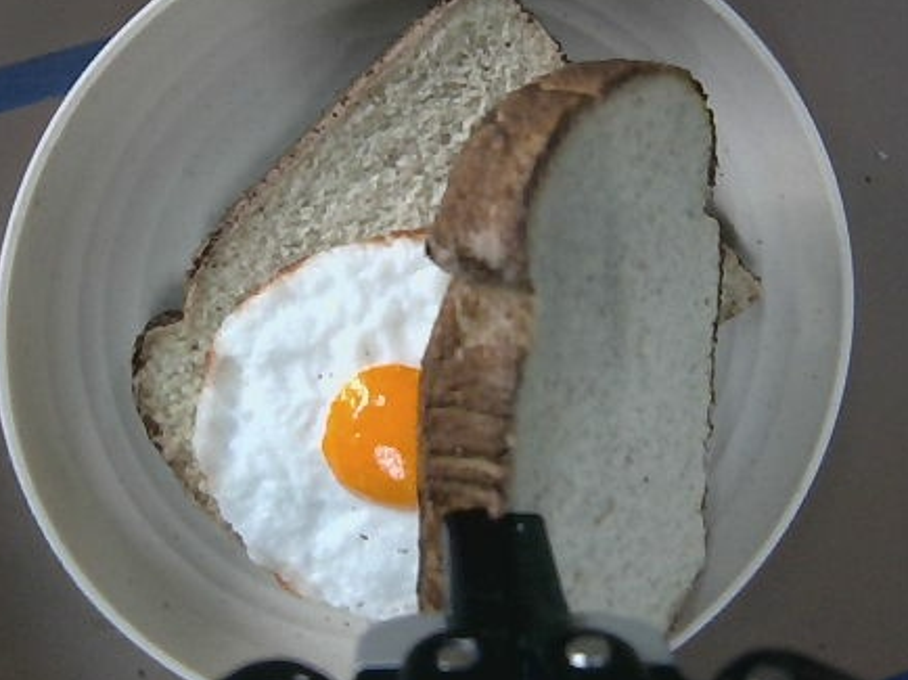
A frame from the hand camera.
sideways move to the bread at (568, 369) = Right by 0.012 meters.
